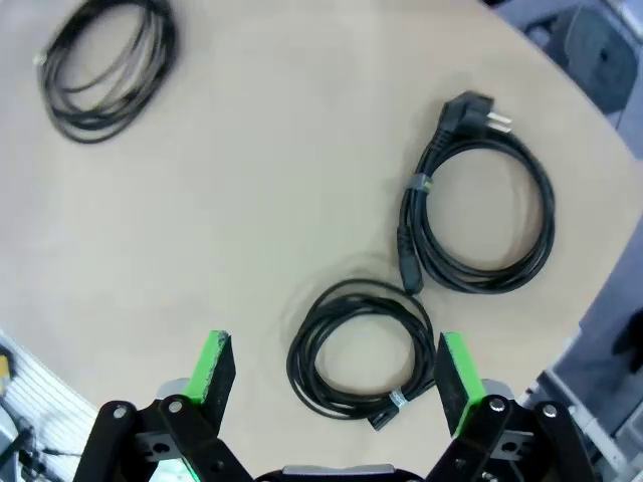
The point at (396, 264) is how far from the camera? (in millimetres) 311 millimetres.
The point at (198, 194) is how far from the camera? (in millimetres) 301 millimetres.
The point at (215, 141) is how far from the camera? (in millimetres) 291 millimetres.
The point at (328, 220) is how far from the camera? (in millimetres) 304 millimetres.
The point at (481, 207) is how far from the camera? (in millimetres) 298 millimetres.
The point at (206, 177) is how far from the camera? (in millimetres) 298 millimetres.
